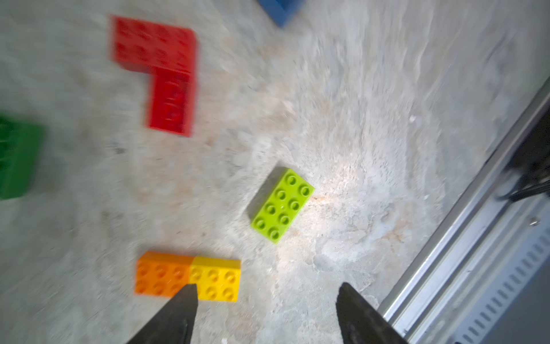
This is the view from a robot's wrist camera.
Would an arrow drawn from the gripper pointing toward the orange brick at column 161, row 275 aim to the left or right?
Left
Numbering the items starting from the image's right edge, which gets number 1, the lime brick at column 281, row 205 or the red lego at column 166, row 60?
The lime brick
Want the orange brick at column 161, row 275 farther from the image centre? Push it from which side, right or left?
Right
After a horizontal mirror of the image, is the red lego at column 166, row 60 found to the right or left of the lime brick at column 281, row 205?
Right
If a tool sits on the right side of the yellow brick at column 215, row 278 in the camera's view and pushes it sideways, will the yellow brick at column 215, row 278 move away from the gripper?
Yes
